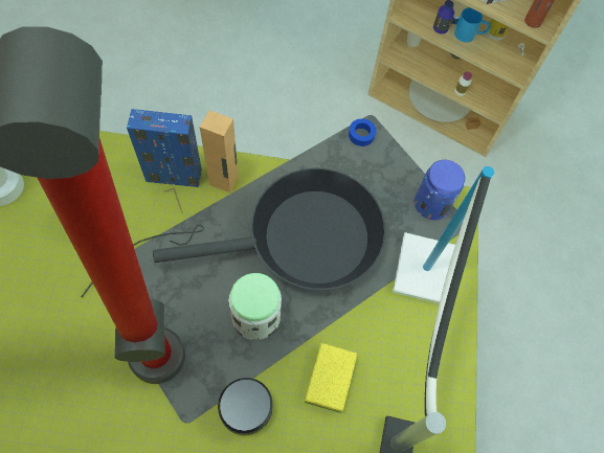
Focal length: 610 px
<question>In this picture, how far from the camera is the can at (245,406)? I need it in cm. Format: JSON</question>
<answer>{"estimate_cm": 96.1}</answer>
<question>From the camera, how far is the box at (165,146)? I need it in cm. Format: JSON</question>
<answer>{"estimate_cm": 104.4}</answer>
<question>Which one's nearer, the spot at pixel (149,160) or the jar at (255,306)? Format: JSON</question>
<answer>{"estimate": "jar at (255,306)"}</answer>
